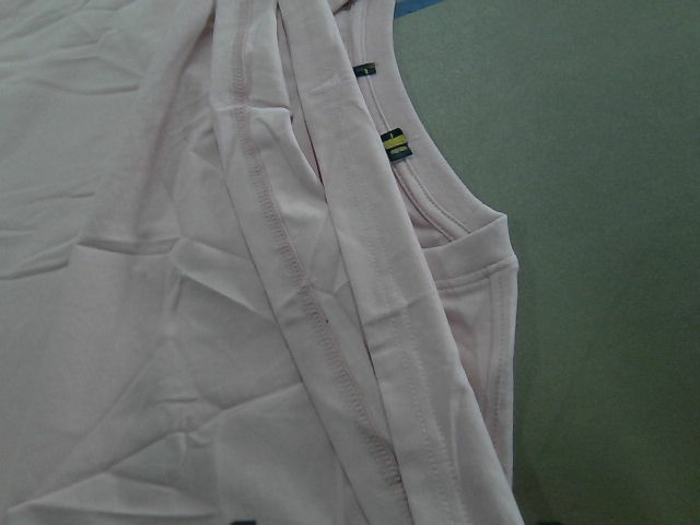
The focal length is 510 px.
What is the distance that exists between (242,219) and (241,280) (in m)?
0.03

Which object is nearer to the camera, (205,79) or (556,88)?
(556,88)

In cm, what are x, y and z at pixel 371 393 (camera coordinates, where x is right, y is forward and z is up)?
(0.8, 21.3, -5.6)

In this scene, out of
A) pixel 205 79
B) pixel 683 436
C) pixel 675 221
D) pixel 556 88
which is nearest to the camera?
pixel 683 436

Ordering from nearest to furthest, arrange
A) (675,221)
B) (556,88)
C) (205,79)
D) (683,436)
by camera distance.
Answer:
1. (683,436)
2. (675,221)
3. (556,88)
4. (205,79)

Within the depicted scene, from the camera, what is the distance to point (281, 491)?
0.671 feet

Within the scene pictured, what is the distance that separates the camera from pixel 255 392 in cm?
22.1

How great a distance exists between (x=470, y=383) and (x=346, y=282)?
0.07m

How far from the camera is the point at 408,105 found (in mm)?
257

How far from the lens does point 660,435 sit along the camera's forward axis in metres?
0.19

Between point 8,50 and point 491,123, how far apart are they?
12.00 inches

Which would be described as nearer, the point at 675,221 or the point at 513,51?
the point at 675,221

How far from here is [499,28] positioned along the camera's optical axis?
0.874 ft

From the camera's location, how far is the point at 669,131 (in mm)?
231

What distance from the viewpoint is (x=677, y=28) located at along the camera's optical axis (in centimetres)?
24.8

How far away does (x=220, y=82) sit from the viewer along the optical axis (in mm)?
274

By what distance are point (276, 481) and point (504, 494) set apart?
3.54 inches

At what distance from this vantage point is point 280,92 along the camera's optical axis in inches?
10.54

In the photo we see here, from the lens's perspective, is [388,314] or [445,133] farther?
[445,133]

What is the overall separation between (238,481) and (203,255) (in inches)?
4.12

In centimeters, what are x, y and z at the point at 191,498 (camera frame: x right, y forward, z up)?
(-6.6, 20.9, -9.8)

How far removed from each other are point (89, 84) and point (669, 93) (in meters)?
0.31

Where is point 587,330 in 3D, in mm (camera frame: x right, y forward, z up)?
(97, 208, -29)
